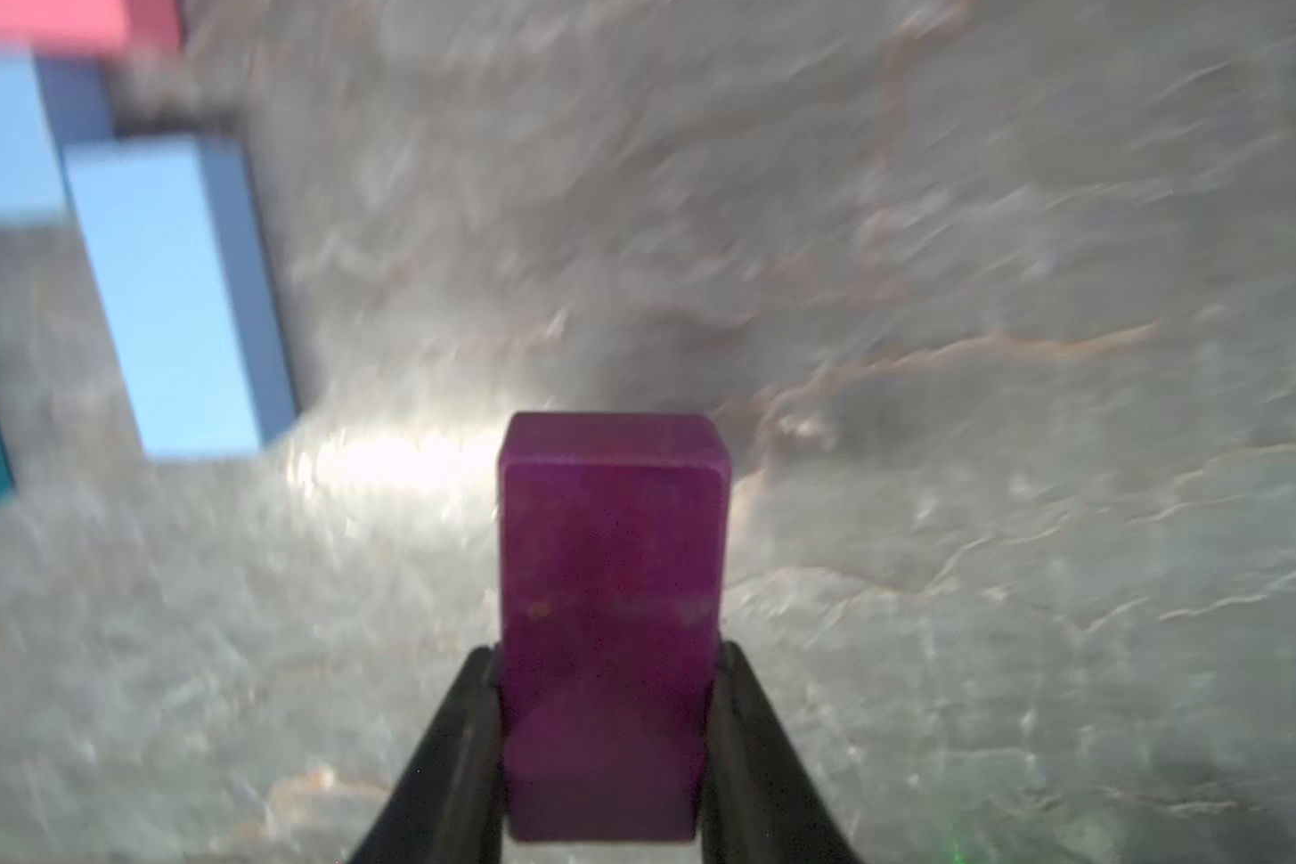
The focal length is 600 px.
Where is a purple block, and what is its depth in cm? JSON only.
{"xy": [616, 487], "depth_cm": 7.3}
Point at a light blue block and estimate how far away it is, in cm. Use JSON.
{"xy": [158, 191], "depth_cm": 11.8}
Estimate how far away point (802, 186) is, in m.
0.123
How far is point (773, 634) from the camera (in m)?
0.150
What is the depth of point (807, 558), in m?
0.144
